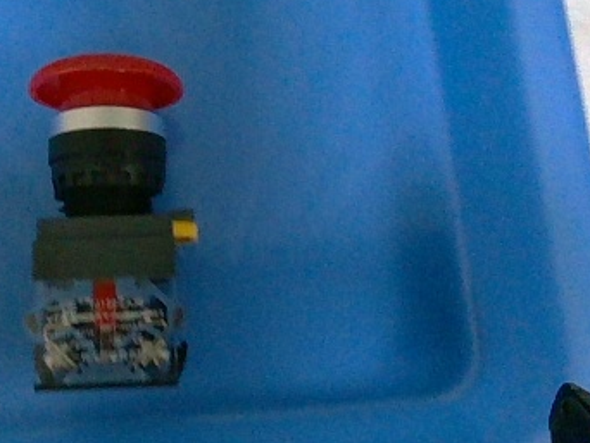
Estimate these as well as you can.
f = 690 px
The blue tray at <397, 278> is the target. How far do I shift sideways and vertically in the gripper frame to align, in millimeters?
48mm to the right, 39mm down
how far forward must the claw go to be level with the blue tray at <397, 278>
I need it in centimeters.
8.4cm
